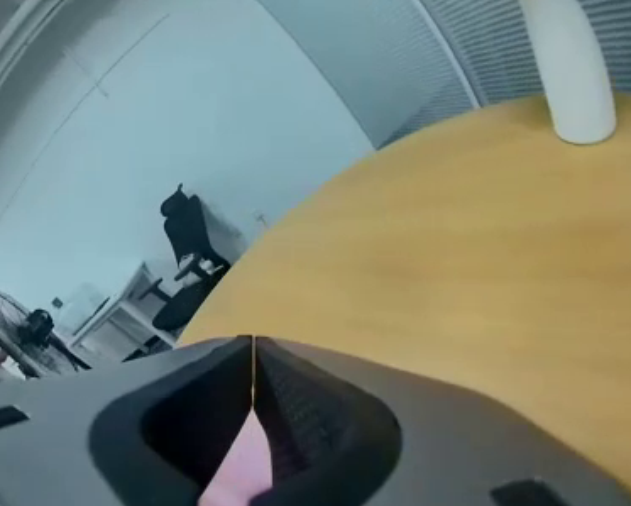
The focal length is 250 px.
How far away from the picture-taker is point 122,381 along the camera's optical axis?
0.186 feet

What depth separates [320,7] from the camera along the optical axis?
99.0 centimetres

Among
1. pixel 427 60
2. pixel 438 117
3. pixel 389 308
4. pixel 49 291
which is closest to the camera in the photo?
pixel 389 308

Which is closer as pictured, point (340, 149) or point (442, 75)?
point (442, 75)

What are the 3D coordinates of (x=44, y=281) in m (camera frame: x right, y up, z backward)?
(-2.569, -0.404, -1.645)

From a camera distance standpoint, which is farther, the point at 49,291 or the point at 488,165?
the point at 49,291

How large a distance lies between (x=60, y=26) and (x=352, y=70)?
240.3 cm

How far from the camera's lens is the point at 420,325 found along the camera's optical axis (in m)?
0.27

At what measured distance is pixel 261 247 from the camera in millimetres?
634

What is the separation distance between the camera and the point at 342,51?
122.4cm

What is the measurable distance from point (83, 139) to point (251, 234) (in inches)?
64.95

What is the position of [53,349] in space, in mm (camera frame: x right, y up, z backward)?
(-1479, -655, -996)

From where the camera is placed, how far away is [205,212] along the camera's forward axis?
76.22 inches

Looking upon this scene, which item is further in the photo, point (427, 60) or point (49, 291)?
point (49, 291)

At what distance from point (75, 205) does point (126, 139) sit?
76.3 cm

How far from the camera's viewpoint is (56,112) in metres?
1.18

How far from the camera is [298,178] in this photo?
6.680 feet

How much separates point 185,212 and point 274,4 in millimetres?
1598

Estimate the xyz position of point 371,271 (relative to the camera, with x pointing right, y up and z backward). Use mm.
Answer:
(77, -26, -363)

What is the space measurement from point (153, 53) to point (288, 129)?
1.24m

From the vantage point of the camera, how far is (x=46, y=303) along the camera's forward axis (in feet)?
5.64

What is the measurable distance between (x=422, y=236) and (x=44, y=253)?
2879 millimetres

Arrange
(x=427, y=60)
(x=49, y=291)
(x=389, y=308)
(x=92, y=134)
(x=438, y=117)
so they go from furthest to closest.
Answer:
1. (x=49, y=291)
2. (x=92, y=134)
3. (x=438, y=117)
4. (x=427, y=60)
5. (x=389, y=308)
